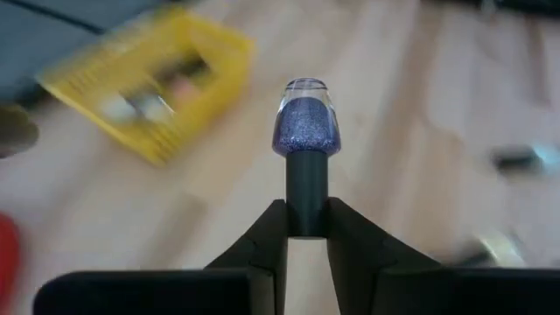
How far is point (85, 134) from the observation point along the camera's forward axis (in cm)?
27.6

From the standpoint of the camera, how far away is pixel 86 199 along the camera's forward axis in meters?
0.236

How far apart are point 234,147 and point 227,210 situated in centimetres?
6.6

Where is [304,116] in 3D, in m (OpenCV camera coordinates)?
(0.009, -0.017, 0.110)

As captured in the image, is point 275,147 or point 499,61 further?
point 499,61

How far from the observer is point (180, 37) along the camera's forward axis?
0.310m

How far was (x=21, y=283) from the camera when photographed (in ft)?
0.648

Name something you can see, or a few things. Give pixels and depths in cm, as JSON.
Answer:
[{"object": "yellow bin", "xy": [158, 83], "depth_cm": 29.3}, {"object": "purple glitter nail polish bottle", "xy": [306, 123], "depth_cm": 10.9}]

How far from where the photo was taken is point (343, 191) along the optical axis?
249mm

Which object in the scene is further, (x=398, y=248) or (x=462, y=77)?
(x=462, y=77)

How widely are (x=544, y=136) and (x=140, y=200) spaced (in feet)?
1.314

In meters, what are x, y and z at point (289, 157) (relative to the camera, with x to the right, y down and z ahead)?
(0.003, -0.001, 0.110)

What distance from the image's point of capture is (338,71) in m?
0.345

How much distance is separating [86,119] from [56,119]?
0.098 feet

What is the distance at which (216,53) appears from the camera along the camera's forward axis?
0.299m

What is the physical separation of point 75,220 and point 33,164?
0.081 metres

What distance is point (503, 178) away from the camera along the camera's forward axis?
0.261 m
